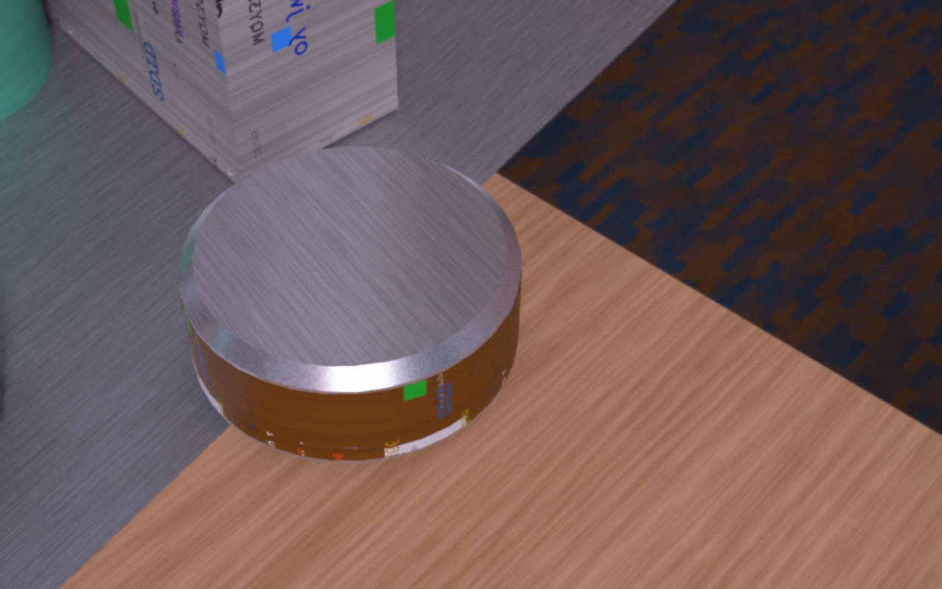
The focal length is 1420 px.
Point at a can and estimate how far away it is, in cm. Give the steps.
Pixel: (352, 303)
Edges: (182, 304), (519, 304)
Apparent size = 519 − 182 = 337 px
True size ≈ 8.1 cm
Depth = focal length × true size ÷ apparent size = 1420 × 8.1 ÷ 337 = 34.1 cm
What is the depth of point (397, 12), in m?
0.478
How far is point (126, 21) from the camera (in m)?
0.422
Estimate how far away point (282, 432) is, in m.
0.339
